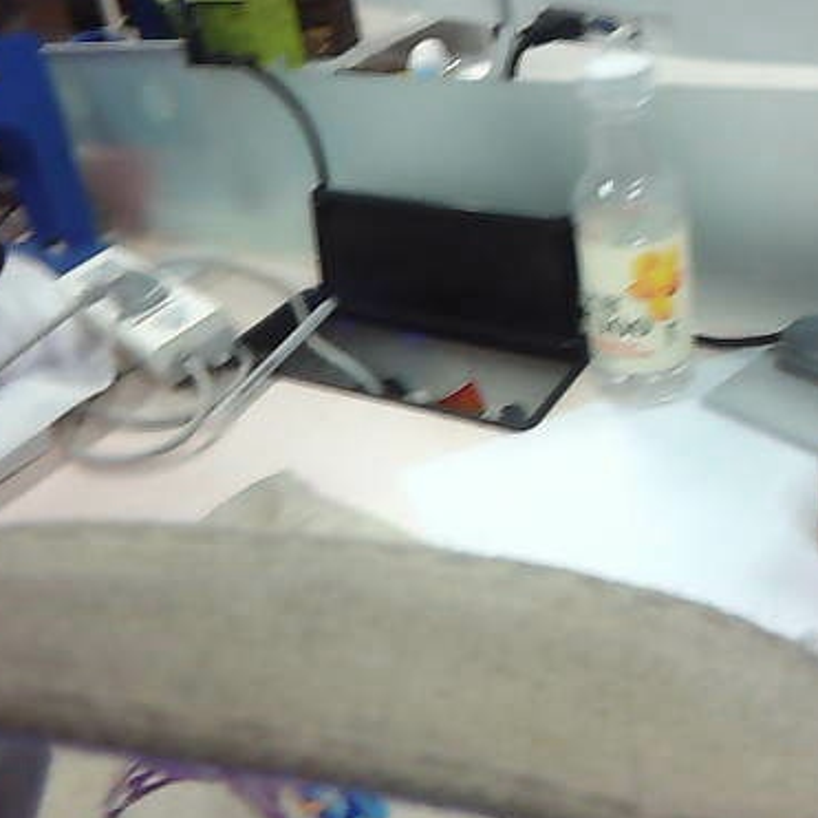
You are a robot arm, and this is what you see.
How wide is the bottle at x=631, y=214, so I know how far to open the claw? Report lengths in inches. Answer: approx. 2.4 inches
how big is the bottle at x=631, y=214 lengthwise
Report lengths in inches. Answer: approx. 8.2 inches
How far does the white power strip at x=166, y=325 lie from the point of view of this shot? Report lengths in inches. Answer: approx. 26.9 inches
